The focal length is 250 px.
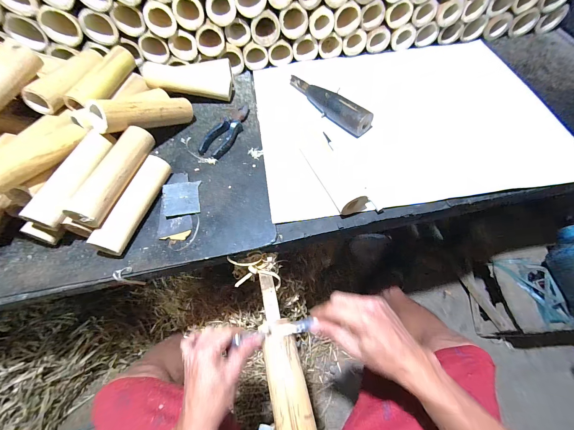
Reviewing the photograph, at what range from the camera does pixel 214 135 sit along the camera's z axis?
0.52 m

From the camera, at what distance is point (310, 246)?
31.02 inches

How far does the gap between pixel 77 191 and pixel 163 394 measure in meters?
0.36

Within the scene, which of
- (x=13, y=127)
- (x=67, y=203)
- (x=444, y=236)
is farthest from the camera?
(x=444, y=236)

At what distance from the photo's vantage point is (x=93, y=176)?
416 mm

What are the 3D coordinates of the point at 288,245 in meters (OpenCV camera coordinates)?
(0.005, 0.089, 0.732)

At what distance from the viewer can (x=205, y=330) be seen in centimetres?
39.5

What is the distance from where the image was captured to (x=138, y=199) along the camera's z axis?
430 millimetres

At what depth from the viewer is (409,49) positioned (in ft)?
2.12

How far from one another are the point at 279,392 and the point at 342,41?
0.74 metres

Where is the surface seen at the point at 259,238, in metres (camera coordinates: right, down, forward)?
(-0.045, 0.039, 0.415)

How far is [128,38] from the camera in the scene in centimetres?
55.3

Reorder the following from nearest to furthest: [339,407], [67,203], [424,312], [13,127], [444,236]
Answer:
1. [67,203]
2. [13,127]
3. [424,312]
4. [339,407]
5. [444,236]

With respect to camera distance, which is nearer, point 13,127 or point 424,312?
point 13,127

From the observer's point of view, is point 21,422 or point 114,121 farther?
point 21,422

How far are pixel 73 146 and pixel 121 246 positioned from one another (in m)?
0.20

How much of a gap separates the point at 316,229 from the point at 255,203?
4.73 inches

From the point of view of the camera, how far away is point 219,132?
525mm

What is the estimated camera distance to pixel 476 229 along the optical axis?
83.8 centimetres

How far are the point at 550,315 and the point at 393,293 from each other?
375 millimetres

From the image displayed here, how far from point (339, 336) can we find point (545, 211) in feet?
3.09

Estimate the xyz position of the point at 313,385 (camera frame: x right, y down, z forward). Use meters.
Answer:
(0.084, 0.542, 0.802)

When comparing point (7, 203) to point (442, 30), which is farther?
point (442, 30)
